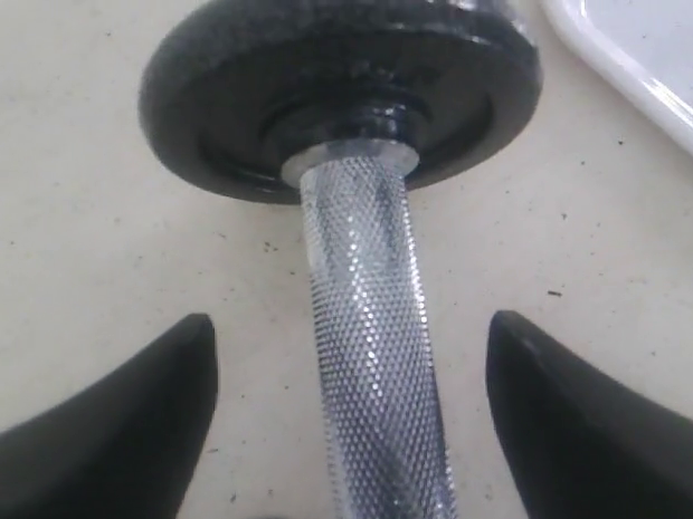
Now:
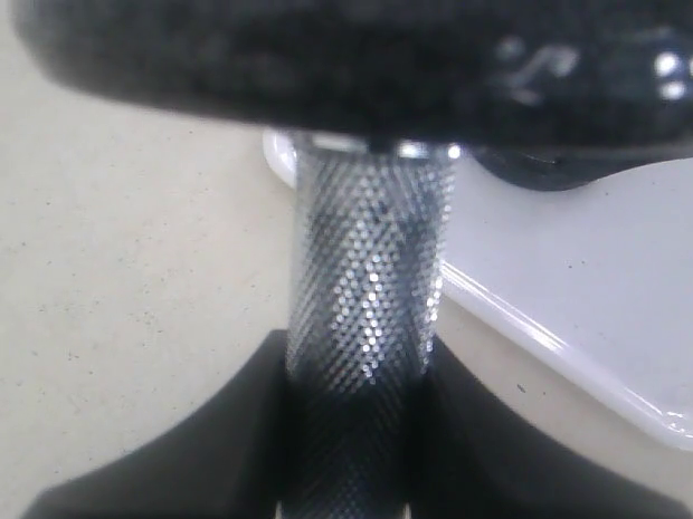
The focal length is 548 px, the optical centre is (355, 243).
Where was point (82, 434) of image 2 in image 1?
[259, 326]
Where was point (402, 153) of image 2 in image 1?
moved
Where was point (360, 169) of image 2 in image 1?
moved
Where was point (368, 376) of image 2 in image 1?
moved
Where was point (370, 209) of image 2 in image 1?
moved
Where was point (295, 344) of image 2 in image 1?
moved
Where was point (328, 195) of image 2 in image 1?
moved
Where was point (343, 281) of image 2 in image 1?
moved
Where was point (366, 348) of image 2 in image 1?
moved
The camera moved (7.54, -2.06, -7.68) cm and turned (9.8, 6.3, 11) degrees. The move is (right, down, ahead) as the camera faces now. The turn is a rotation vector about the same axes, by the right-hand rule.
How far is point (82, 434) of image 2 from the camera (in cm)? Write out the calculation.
Same point in image 1: (259, 326)
Lens distortion: small
Without the rotation = (259, 326) rotated by (-9.8, -6.3, -11) degrees = (218, 453)
Disparity in x = 218 − 82 = 136 px
Pixels from centre = 218 − 355 = -137 px
Depth = (focal length × move right − pixels from centre × move ahead) / disparity = (548 × 7.54 − (-137) × (-7.68)) / 136 = (4131.92 − 1052.16) / 136 = 3079.76 / 136 = 22.6 cm
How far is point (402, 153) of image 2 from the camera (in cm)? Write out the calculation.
Same point in image 1: it moved, so can't triangulate
Estimated depth ≈ 8.4 cm
